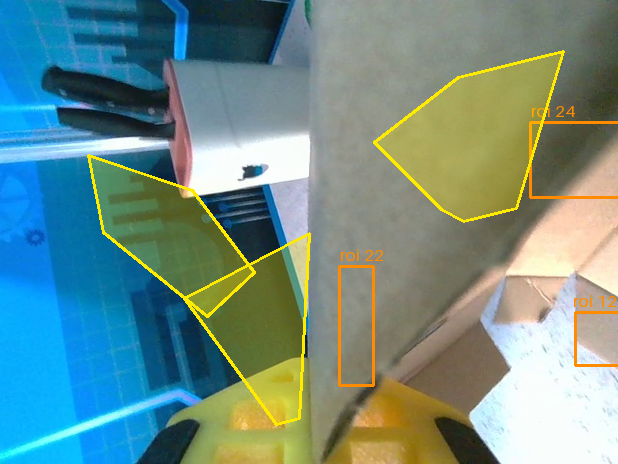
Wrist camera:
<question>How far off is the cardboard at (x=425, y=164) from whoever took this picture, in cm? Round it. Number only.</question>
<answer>5</answer>
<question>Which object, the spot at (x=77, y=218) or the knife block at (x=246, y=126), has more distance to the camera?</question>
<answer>spot at (x=77, y=218)</answer>
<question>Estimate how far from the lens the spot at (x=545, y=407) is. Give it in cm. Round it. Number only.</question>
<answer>30</answer>
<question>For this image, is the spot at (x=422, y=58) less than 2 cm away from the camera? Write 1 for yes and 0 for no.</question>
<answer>0</answer>
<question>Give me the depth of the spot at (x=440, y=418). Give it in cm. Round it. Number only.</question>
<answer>6</answer>
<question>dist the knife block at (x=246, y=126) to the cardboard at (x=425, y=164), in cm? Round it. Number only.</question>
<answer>40</answer>
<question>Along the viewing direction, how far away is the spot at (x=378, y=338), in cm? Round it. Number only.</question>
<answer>6</answer>
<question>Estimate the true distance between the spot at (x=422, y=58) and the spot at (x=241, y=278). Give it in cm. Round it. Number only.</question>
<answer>73</answer>
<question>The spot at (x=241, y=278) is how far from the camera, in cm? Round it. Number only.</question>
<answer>75</answer>
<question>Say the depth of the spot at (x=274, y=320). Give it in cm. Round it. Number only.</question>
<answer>75</answer>
